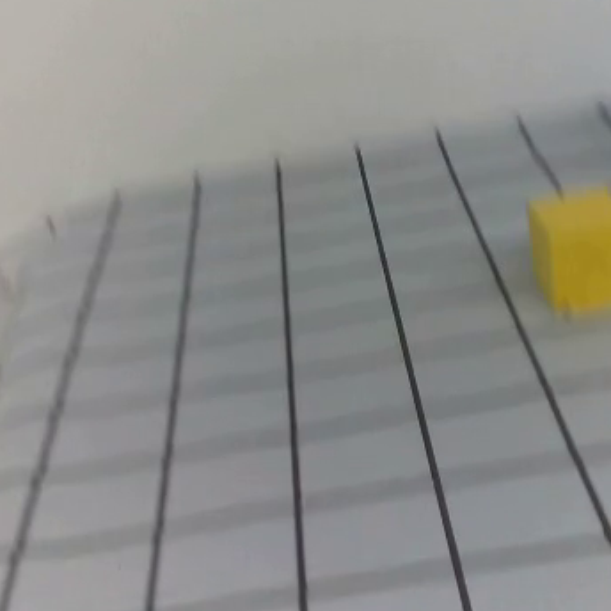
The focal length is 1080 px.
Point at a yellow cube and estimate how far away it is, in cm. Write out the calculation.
Pixel: (583, 240)
Edges: (574, 192), (593, 309)
Size in the image = √((593 - 574)² + (309 - 192)²) = 119 px
Physical size ≈ 5.4 cm
Depth = focal length · physical size / size in the image = 1080 · 5.4 / 119 = 49.0 cm
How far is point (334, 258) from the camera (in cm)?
55.5
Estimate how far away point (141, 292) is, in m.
0.551
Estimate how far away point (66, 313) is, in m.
0.539
